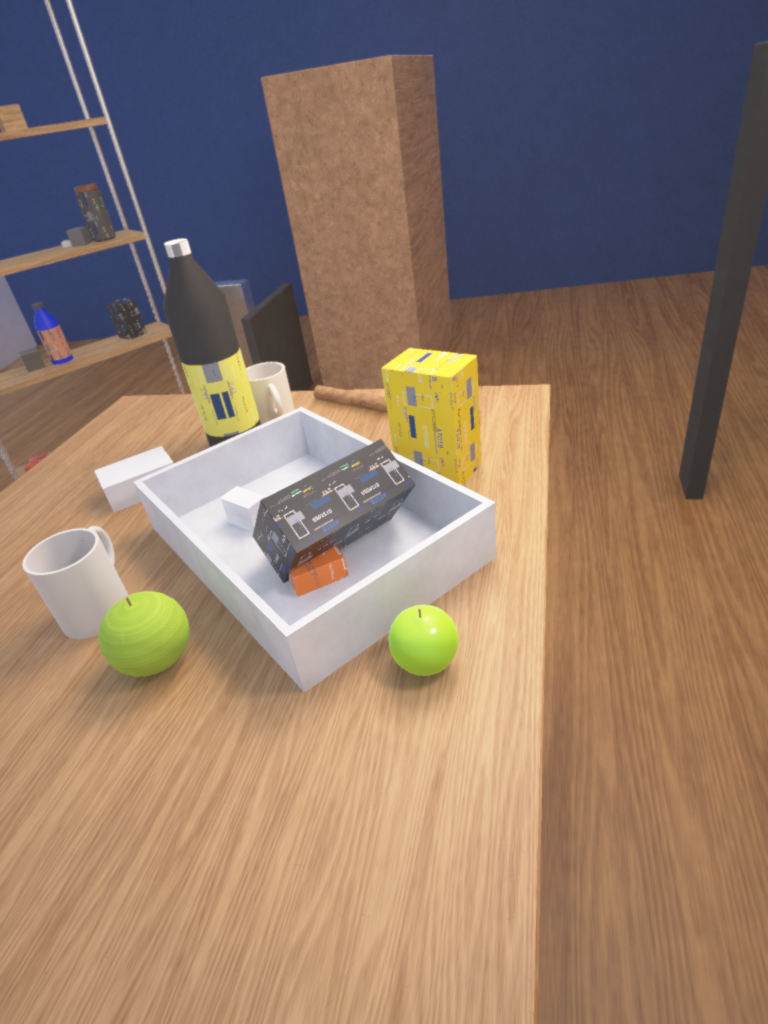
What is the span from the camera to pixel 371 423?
0.99 meters

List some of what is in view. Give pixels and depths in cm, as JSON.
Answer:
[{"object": "bottle", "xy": [208, 348], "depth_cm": 85.1}, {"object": "block", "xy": [242, 507], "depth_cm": 75.6}]

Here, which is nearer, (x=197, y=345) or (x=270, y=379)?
(x=197, y=345)

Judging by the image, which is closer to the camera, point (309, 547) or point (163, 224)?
point (309, 547)

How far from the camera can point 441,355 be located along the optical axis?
766mm

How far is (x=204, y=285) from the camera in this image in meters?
0.82

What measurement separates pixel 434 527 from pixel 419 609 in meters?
0.21

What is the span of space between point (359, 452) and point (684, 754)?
3.503 feet

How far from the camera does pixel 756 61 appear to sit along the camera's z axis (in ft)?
4.55

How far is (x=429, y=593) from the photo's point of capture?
2.049 feet

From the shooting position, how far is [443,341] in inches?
125.91

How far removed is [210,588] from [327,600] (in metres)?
0.14

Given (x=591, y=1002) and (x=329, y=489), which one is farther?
(x=591, y=1002)

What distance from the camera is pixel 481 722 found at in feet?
1.67

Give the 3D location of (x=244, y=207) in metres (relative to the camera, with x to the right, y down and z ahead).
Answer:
(-0.876, -1.911, 3.800)

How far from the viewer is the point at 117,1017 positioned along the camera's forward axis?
37.5 centimetres

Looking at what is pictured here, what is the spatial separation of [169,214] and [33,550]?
12.729 feet

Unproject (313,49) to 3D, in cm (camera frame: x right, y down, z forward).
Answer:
(-38.5, -252.7, 330.7)
